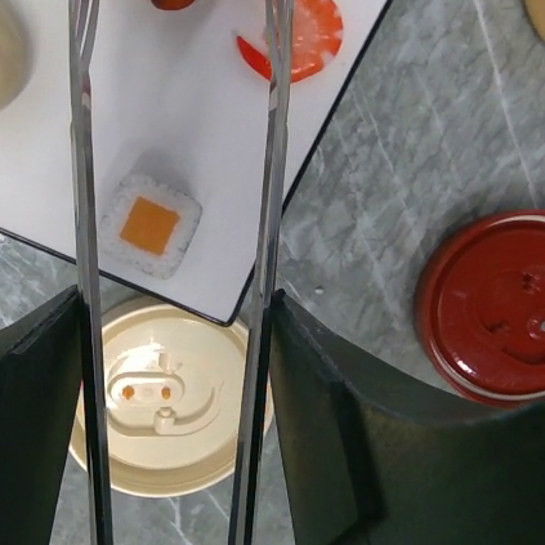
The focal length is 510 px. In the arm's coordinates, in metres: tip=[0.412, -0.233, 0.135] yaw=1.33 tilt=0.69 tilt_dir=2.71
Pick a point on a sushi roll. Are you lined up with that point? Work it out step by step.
Sushi roll: at (150, 223)
Where the gripper would land if it went straight down: (158, 241)
Offset right in the picture ≈ -0.003 m
Offset up in the picture ≈ 0.009 m
Picture right, in the arm's axes = (cos(yaw), sin(yaw)) = (cos(1.33), sin(1.33)) = (0.238, 0.971)
Picture up, in the arm's axes = (-sin(yaw), cos(yaw)) = (-0.971, 0.238)
Move = offset right × picture right + offset up × picture up = -0.003 × (0.238, 0.971) + 0.009 × (-0.971, 0.238) = (-0.009, -0.001) m
New position = tip + move = (0.412, -0.233) + (-0.009, -0.001) = (0.403, -0.234) m
Length of the move = √((-0.009)² + (-0.001)²) = 0.009 m
Lined up (within 0.02 m)? 0.009 < 0.02, so yes
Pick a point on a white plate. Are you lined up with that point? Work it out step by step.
White plate: at (181, 106)
Where the gripper would land if it went straight down: (158, 241)
Offset right in the picture ≈ 0.013 m
Offset up in the picture ≈ 0.061 m
Picture right, in the arm's axes = (cos(yaw), sin(yaw)) = (cos(1.33), sin(1.33)) = (0.238, 0.971)
Picture up, in the arm's axes = (-sin(yaw), cos(yaw)) = (-0.971, 0.238)
Move = offset right × picture right + offset up × picture up = 0.013 × (0.238, 0.971) + 0.061 × (-0.971, 0.238) = (-0.056, 0.027) m
New position = tip + move = (0.412, -0.233) + (-0.056, 0.027) = (0.356, -0.206) m
Length of the move = √((-0.056)² + 0.027²) = 0.062 m
Lined up (within 0.02 m)? 0.062 ≥ 0.02, so no
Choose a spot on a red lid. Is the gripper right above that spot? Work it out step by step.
Red lid: at (516, 293)
Where the gripper would land if it went straight down: (158, 241)
Offset right in the picture ≈ 0.206 m
Offset up in the picture ≈ -0.040 m
Picture right, in the arm's axes = (cos(yaw), sin(yaw)) = (cos(1.33), sin(1.33)) = (0.238, 0.971)
Picture up, in the arm's axes = (-sin(yaw), cos(yaw)) = (-0.971, 0.238)
Move = offset right × picture right + offset up × picture up = 0.206 × (0.238, 0.971) + (-0.040) × (-0.971, 0.238) = (0.088, 0.191) m
New position = tip + move = (0.412, -0.233) + (0.088, 0.191) = (0.500, -0.042) m
Length of the move = √(0.088² + 0.191²) = 0.210 m
Lined up (within 0.02 m)? 0.210 ≥ 0.02, so no
